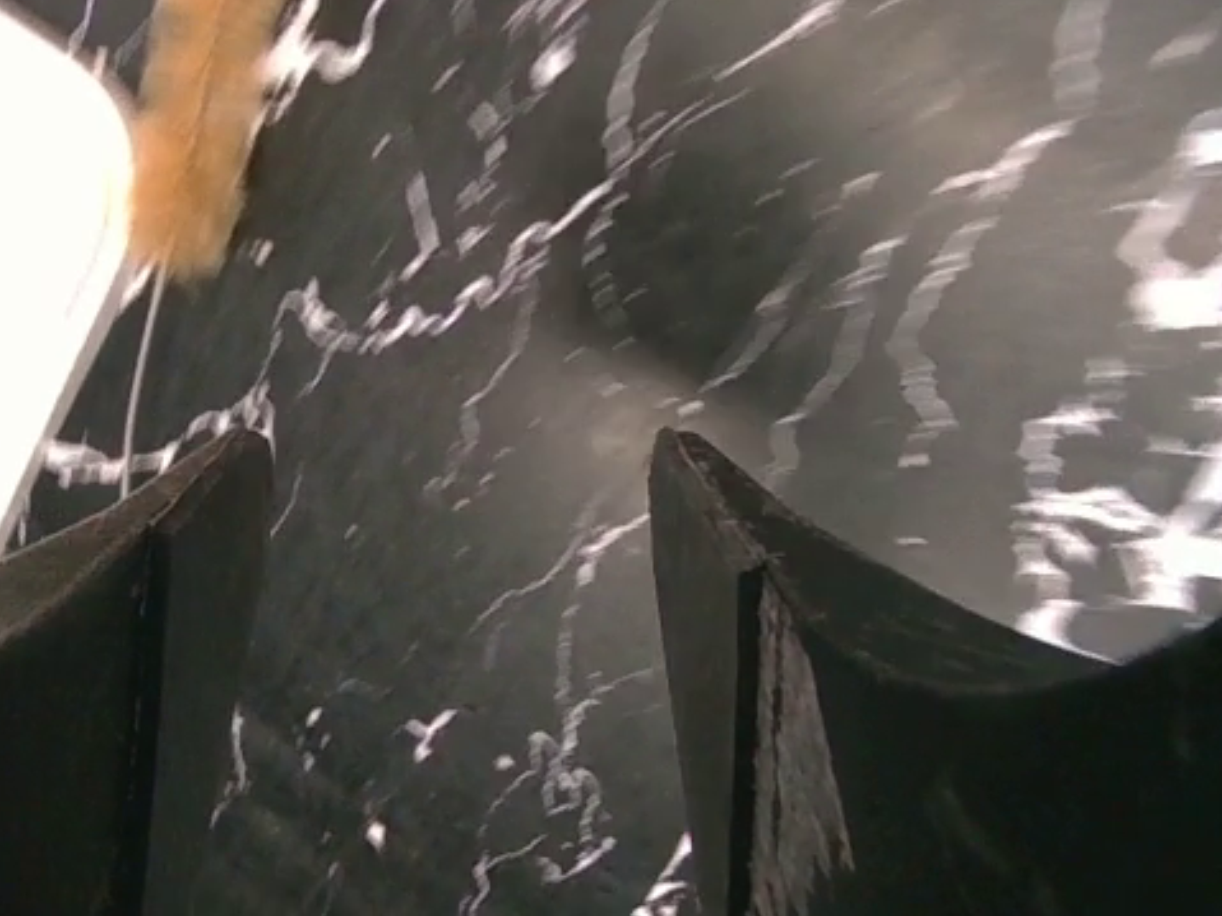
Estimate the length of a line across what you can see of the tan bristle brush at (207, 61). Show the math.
Actual size ≈ 2.5 cm
Edges: (148, 46), (264, 76)
Apparent size = √((264 − 148)² + (76 − 46)²) = 120 px
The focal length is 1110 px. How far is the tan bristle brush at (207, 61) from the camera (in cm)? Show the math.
Distance = focal length × actual size / apparent size = 1110 × 2.5 / 120 = 23.1 cm
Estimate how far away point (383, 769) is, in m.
0.28
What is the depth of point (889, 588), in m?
0.09
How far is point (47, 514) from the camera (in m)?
0.29
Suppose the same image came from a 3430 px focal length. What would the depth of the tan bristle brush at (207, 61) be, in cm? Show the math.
Distance = focal length × actual size / apparent size = 3430 × 2.5 / 120 = 71.5 cm
